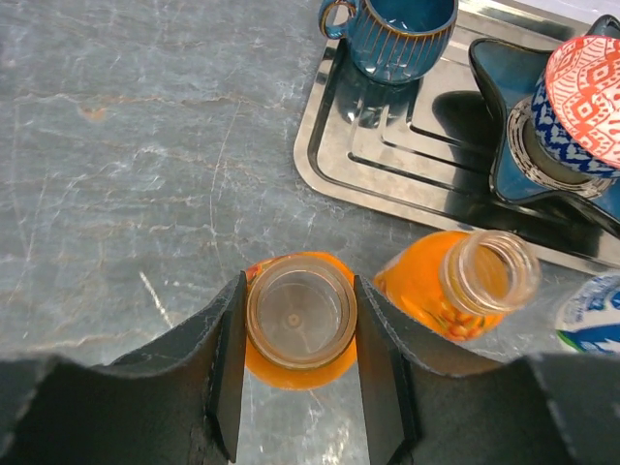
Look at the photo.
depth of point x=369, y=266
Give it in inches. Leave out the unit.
11.2
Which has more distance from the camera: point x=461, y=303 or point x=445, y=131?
point x=445, y=131
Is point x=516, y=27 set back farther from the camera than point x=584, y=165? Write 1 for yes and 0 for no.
1
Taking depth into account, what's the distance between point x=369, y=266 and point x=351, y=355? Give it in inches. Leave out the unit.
5.8
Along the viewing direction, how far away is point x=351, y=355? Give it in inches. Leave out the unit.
5.5
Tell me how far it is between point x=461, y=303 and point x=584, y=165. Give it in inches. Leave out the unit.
6.7
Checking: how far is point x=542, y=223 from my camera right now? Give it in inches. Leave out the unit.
12.2
